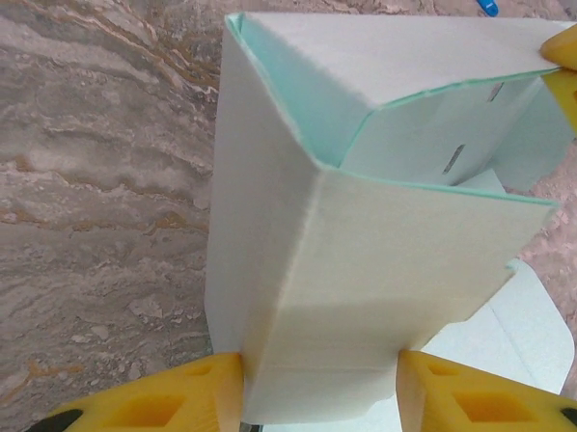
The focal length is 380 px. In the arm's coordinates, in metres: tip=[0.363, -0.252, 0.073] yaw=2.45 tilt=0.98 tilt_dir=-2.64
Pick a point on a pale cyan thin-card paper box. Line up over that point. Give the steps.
Pale cyan thin-card paper box: pixel (350, 248)
Going straight down, the gripper lands at: (318, 374)
Offset right in the picture: about -0.016 m (as if seen from straight overhead; perspective puts the point's pixel right of the landing spot)
Offset up in the picture: about 0.016 m
Picture right, in the arm's axes = (cos(yaw), sin(yaw)) = (cos(2.45), sin(2.45)) = (-0.770, 0.638)
Picture up, in the arm's axes = (-sin(yaw), cos(yaw)) = (-0.638, -0.770)
Move = offset right * picture right + offset up * picture up = -0.016 * (-0.770, 0.638) + 0.016 * (-0.638, -0.770) = (0.002, -0.023) m
Target = tip + move = (0.363, -0.252) + (0.002, -0.023) = (0.365, -0.275) m
Length of the move = sqrt(0.002^2 + (-0.023)^2) = 0.023 m
Lined up to begin with (within 0.02 m)? 0.023 >= 0.02, so no
